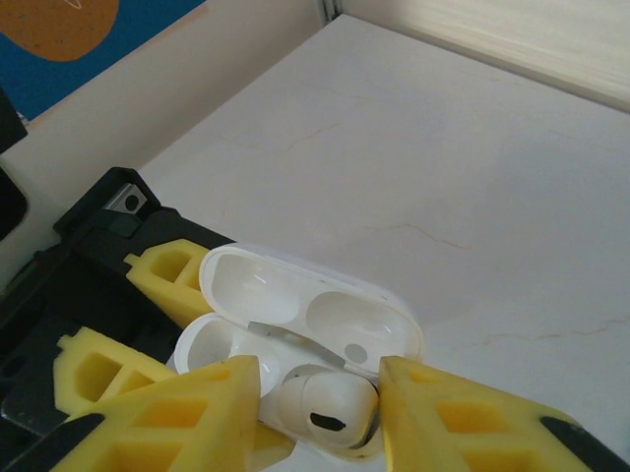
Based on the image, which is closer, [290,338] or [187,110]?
[290,338]

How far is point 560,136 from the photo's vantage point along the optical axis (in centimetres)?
48.7

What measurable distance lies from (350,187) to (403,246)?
11.3cm

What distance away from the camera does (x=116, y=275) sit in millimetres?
117

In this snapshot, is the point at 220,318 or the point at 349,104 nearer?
the point at 220,318

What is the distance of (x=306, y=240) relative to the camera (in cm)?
48.9

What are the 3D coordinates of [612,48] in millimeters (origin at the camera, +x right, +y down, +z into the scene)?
(364, -228, 467)

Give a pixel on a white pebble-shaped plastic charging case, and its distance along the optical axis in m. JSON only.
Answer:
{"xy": [295, 295], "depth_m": 0.095}

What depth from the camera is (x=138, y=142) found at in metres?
0.67

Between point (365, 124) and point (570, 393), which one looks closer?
point (570, 393)

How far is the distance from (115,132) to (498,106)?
1.935 feet

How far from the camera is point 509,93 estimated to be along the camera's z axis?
1.776 feet

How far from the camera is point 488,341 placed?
0.38 m

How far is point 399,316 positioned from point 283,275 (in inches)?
1.15

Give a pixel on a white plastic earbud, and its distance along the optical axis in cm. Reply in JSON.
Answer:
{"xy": [325, 408], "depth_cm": 8.3}

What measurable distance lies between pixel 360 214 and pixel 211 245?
0.38m

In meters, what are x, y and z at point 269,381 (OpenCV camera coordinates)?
(-0.011, 0.035, 0.093)

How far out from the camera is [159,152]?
2.317 feet

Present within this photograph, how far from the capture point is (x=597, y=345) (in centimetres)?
35.7
